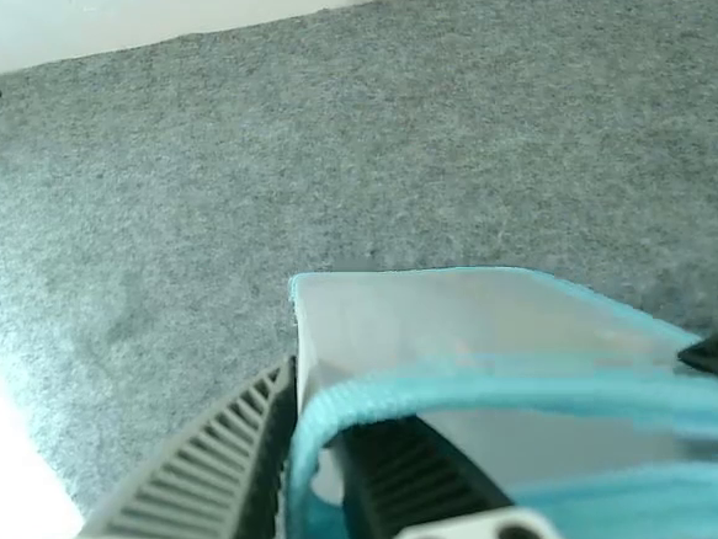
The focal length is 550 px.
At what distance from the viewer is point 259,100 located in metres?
0.359

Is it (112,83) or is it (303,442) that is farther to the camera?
(112,83)

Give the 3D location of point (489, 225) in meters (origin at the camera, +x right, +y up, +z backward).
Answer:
(0.068, 0.023, -0.291)

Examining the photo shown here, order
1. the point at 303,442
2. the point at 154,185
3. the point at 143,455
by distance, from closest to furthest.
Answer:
the point at 303,442, the point at 143,455, the point at 154,185

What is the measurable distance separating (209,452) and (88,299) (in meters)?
0.256

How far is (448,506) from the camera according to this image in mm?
85

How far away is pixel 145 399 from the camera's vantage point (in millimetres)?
284

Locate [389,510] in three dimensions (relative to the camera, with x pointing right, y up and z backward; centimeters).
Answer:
(0.5, -3.7, -8.6)

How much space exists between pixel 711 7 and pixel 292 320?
1.005ft

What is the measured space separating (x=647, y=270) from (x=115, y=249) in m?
0.290

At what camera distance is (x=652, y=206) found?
283 mm

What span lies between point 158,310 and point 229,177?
3.55 inches

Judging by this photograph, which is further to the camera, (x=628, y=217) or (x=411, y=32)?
(x=411, y=32)

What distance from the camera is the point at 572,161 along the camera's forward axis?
30.0 centimetres

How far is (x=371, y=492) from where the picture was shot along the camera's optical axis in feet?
0.294

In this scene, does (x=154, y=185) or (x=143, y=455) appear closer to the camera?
(x=143, y=455)

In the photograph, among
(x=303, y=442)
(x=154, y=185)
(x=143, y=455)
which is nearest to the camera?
(x=303, y=442)

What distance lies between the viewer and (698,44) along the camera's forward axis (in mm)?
321

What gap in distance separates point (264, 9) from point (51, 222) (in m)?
0.204

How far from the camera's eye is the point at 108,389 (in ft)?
0.954

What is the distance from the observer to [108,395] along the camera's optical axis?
289 mm

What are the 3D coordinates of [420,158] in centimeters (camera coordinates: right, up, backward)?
(3.5, 6.3, -31.7)

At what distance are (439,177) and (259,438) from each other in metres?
0.233
